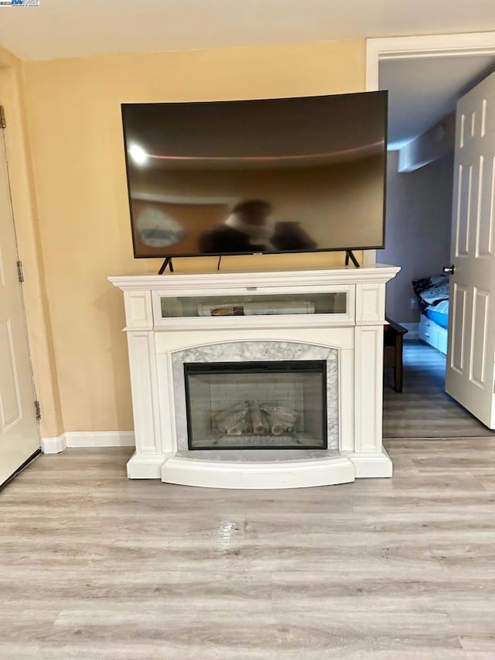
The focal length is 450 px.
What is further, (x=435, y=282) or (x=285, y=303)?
(x=435, y=282)

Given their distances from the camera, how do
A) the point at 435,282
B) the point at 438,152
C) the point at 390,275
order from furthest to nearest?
1. the point at 435,282
2. the point at 438,152
3. the point at 390,275

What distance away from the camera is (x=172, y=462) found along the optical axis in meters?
2.39

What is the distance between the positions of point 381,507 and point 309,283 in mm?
1110

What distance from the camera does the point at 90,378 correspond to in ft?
9.30

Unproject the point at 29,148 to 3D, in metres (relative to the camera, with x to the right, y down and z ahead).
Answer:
(-1.26, -1.04, 2.60)

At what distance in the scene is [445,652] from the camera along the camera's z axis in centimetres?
134

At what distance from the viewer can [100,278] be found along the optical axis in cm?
272

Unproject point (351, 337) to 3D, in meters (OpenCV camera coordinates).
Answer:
(0.54, 0.04, 2.33)

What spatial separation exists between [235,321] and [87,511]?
45.9 inches

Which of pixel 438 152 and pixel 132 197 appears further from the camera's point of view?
pixel 438 152

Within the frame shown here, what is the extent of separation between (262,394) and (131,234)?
1.21 metres

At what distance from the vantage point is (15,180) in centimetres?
255

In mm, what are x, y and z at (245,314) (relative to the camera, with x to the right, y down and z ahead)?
(-10, -81, 2355)

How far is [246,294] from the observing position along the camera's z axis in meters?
2.29

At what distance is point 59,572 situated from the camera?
175cm

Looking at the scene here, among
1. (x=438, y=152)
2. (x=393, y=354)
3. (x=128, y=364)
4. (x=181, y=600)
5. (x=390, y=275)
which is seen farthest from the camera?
(x=438, y=152)

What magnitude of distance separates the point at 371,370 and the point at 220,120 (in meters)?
1.48

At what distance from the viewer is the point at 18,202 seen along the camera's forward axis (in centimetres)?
257

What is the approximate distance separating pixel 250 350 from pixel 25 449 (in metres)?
1.48

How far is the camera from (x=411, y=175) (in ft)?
18.1

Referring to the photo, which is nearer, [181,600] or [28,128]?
[181,600]

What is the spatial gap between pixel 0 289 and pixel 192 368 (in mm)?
1135
